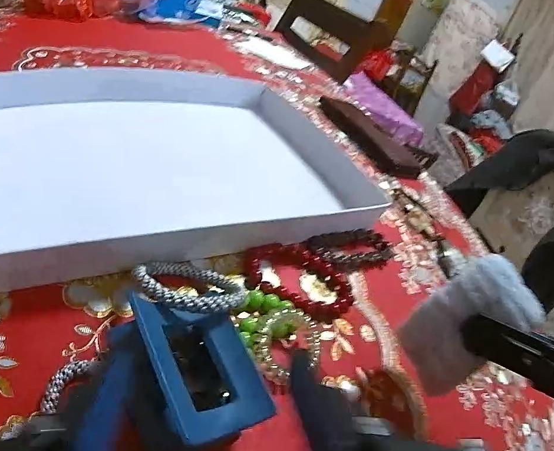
Query: Which one is deeper in the image, point (60, 174) or point (388, 310)?
Result: Point (388, 310)
Query: Which one is deeper in the image, point (148, 270) or point (141, 355)?
Result: Point (148, 270)
Query: Which one is deeper in the image, point (210, 437) or point (348, 375)?
Result: Point (348, 375)
Query: What's the distance to point (208, 118) from the camera position? Roughly is fine. Say it as you would aloud.
Result: Fourteen inches
Query: Measure the straight-line distance from point (60, 174) to point (148, 270). Roughly is fine. Say it as you would aloud.
Result: Four inches
Query: Can you estimate how far point (208, 118) is from point (348, 375)? Roughly is fine. Say it as you would aloud.
Result: Ten inches
